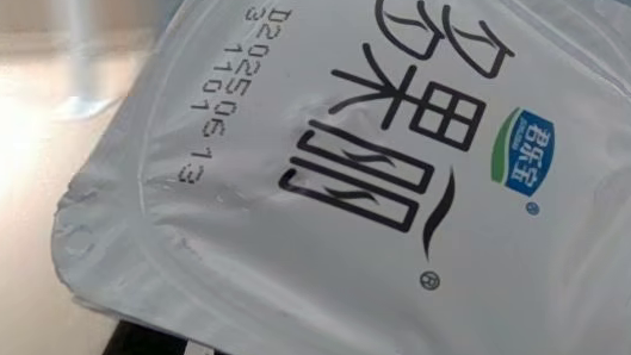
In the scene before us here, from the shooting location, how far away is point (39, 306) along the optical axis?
1.810 ft

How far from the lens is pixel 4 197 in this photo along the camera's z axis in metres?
0.692

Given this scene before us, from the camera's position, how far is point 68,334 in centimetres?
52.5

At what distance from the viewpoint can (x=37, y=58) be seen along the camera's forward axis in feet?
3.343

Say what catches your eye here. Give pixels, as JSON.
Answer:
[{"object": "cup", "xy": [391, 172]}]
